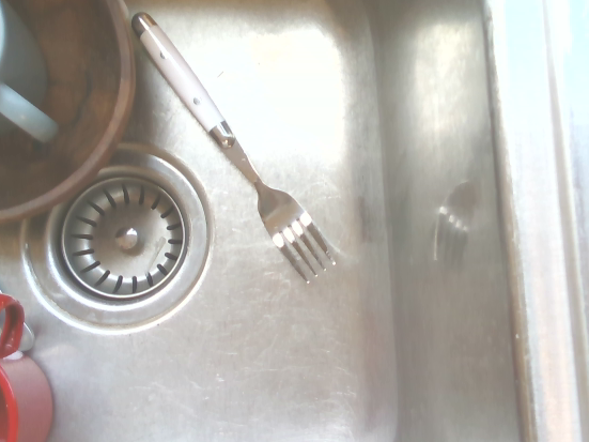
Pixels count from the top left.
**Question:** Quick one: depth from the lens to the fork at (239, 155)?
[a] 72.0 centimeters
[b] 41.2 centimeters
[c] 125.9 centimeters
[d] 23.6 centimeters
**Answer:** b

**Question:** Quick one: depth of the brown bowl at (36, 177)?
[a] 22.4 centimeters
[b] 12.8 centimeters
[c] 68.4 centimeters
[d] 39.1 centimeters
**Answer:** d

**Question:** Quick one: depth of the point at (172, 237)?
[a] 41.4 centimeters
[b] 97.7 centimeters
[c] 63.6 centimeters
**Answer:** a

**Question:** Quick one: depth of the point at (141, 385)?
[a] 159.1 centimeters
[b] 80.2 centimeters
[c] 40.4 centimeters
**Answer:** c

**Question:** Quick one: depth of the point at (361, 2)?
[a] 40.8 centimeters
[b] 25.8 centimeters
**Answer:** a

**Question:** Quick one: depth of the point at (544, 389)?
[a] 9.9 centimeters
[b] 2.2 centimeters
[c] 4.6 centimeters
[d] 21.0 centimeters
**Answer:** d

